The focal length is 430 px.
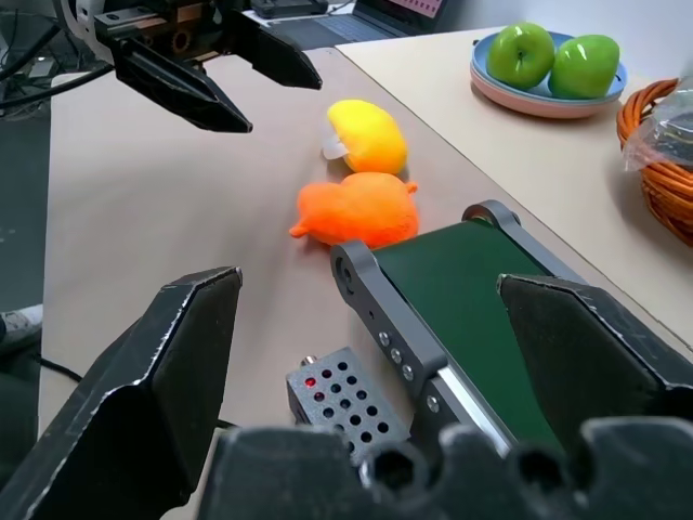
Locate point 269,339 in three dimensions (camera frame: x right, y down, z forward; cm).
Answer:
(-4.6, 5.1, 27.1)

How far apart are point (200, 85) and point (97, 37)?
0.201 ft

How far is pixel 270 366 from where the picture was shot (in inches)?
10.12

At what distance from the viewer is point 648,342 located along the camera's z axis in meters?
0.064

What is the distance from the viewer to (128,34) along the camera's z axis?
21.0 cm

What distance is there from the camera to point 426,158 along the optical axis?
450 millimetres

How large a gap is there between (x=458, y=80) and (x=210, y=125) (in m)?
0.497

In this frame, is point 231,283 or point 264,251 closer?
point 231,283

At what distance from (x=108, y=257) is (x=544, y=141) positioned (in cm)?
46.2

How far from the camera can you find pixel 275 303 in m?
0.292

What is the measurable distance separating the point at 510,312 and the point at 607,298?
0.028 meters

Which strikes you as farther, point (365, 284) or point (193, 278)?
point (365, 284)

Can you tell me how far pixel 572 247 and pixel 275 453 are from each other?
366 millimetres

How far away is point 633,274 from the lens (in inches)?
13.04

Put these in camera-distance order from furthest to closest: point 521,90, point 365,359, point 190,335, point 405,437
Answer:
1. point 521,90
2. point 365,359
3. point 405,437
4. point 190,335

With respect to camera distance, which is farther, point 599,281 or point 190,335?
point 599,281

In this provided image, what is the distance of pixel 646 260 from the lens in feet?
1.127

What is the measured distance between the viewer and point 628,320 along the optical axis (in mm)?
68

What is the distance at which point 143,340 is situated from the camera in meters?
0.064

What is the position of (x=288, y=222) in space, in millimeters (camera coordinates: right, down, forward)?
(-43, -30, 355)

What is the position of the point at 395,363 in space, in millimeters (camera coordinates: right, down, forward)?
(27, 51, 212)

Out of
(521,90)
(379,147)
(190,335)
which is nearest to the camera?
(190,335)

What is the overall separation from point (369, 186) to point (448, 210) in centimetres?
9.3
